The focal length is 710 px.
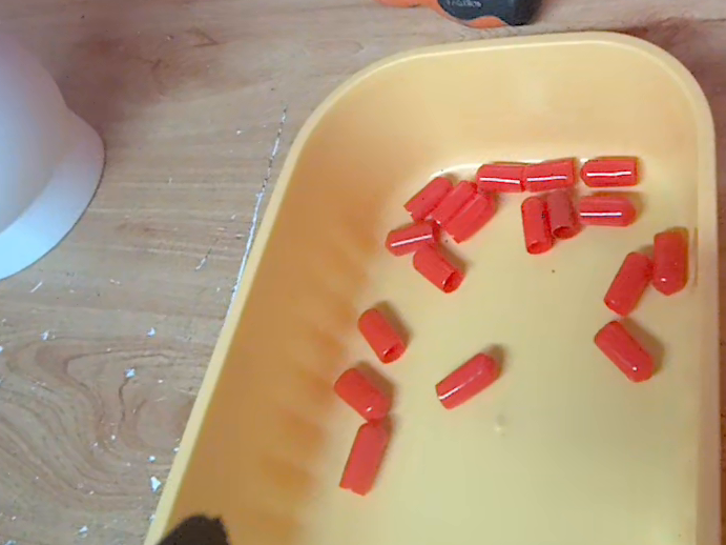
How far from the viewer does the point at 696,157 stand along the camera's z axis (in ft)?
0.710

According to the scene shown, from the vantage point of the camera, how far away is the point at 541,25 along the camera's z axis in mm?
353

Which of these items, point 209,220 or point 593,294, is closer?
point 593,294

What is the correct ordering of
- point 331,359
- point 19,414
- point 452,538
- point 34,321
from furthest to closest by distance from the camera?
point 34,321
point 19,414
point 331,359
point 452,538

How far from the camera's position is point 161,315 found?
38.7cm

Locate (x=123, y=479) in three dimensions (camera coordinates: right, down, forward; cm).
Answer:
(-9.4, 7.8, 35.3)

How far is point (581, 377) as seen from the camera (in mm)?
265

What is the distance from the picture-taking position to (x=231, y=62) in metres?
0.458

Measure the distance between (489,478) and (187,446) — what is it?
0.335 feet

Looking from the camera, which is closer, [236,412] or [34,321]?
[236,412]

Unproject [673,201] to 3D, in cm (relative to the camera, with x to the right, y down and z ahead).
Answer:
(12.7, -2.6, 26.8)

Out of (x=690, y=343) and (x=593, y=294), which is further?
(x=593, y=294)

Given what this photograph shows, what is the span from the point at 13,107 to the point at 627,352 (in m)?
0.324

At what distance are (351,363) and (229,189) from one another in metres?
0.136

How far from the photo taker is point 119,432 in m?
0.366

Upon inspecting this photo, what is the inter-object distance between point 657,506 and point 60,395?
0.285 metres

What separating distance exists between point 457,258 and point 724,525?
14.4 centimetres

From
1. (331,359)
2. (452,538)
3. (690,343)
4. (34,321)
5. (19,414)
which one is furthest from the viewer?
(34,321)

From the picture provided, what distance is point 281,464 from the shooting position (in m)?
0.285

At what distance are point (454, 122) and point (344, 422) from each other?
0.125 m

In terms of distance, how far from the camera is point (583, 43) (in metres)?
0.250

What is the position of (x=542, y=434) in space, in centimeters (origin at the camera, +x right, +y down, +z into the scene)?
(6.8, 5.5, 26.5)

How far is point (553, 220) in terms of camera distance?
287mm
